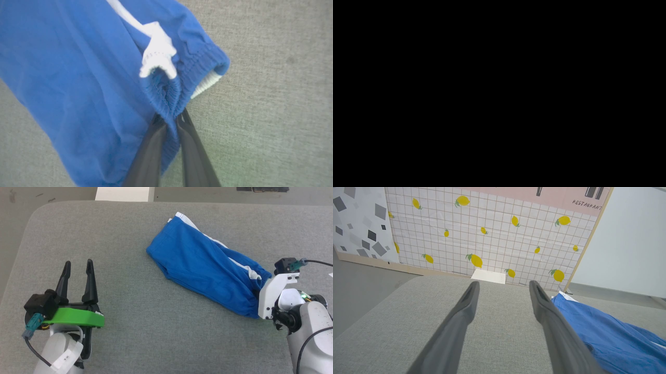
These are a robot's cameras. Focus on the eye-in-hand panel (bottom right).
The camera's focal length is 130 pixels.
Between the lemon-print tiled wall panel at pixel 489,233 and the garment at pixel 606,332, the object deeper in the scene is the lemon-print tiled wall panel.
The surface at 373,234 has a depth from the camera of 33.4 inches.
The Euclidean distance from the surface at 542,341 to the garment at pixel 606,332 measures 5.5 inches.
